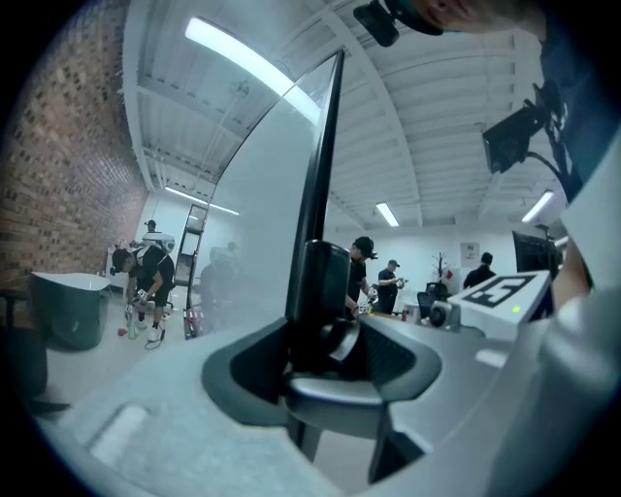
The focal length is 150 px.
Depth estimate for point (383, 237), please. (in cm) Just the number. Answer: 347.4
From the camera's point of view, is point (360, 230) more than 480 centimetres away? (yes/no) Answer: no
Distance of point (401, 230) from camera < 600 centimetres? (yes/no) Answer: yes
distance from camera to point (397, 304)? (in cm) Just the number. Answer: 281.8
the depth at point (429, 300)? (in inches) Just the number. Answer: 54.2
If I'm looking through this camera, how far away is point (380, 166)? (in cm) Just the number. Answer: 183.4
